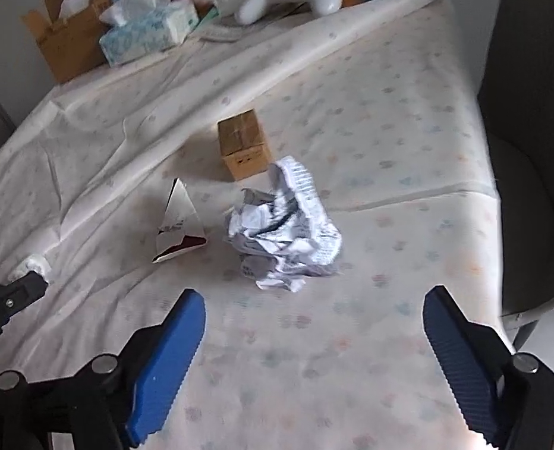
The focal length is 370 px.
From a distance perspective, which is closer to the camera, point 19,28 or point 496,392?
point 496,392

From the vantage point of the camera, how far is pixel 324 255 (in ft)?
0.592

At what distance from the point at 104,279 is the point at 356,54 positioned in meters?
0.305

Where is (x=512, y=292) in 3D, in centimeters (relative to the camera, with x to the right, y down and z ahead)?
(31.7, 9.9, 41.7)

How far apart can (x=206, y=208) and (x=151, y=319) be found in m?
0.088

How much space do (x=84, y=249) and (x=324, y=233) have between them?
20.5 centimetres

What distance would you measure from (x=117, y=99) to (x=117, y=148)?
12.9cm

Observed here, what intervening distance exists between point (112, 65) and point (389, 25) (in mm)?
422

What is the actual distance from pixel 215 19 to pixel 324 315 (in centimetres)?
47.2

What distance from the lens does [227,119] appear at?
0.901 ft

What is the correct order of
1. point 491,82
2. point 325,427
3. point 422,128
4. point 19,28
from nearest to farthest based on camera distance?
1. point 325,427
2. point 422,128
3. point 491,82
4. point 19,28

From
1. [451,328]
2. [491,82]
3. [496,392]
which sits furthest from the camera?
[491,82]

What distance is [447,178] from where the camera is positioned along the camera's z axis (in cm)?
21.6

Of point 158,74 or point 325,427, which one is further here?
point 158,74

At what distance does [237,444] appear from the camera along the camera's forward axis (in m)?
0.160

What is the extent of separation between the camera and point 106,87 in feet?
1.533

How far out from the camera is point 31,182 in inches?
15.10

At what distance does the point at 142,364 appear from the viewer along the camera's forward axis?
8.0cm

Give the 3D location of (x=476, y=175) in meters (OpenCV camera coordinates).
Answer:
(0.132, -0.032, 0.216)

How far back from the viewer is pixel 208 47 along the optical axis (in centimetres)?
43.6

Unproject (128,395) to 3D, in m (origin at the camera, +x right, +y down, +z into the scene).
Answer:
(-0.034, 0.039, 0.072)

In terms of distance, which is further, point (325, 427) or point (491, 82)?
point (491, 82)

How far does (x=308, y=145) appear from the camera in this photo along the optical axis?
269 millimetres
